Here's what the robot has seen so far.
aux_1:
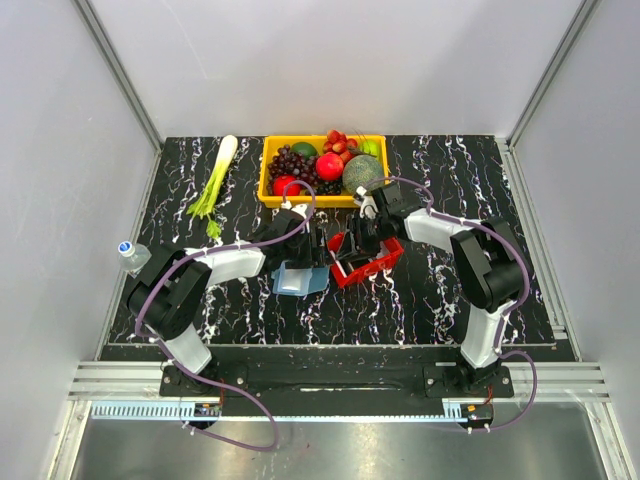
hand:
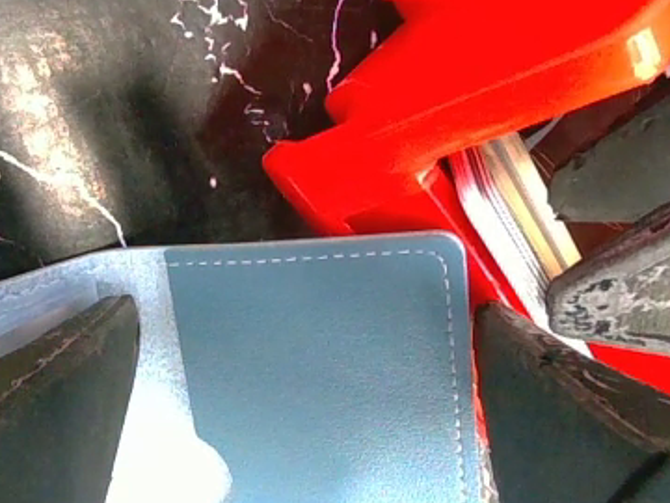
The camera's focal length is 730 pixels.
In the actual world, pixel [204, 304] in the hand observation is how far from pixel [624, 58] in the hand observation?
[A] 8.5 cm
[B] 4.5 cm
A
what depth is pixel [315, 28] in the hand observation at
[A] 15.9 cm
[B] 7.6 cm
A
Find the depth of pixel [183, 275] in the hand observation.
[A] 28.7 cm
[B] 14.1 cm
B
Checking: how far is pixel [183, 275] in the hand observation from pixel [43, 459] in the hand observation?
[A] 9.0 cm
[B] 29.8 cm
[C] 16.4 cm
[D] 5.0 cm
D
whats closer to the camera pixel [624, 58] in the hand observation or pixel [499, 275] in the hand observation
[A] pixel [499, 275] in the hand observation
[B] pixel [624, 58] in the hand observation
B
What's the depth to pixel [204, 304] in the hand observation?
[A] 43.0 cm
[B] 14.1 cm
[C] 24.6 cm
B
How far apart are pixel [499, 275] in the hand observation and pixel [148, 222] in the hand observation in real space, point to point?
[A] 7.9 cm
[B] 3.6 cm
A
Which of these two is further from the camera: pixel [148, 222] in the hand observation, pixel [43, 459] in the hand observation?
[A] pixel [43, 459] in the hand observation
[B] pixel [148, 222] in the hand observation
B
